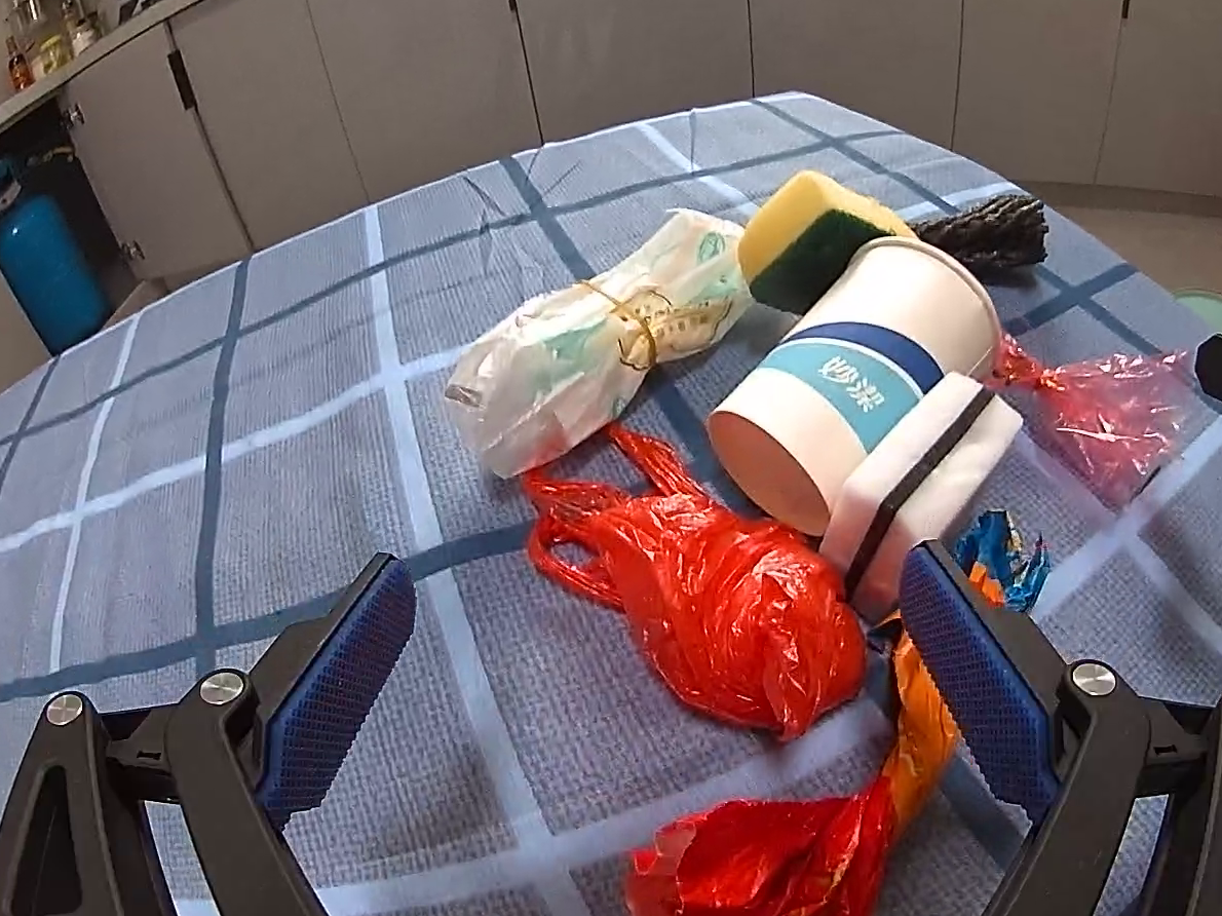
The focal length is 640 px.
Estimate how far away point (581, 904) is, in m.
0.118
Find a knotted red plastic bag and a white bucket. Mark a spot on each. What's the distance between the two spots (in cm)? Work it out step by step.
Knotted red plastic bag: pixel (735, 611), depth ≈ 13.8 cm
White bucket: pixel (906, 319), depth ≈ 18.0 cm
Offset in the image plane ≈ 9.2 cm
Depth offset = 18.0 − 13.8 = 4.2 cm
Distance = √(offset in the image plane² + depth offset²) = √(9.2² + 4.2²) = 10.1 cm
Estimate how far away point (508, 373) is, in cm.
21.2
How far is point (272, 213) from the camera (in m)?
1.298
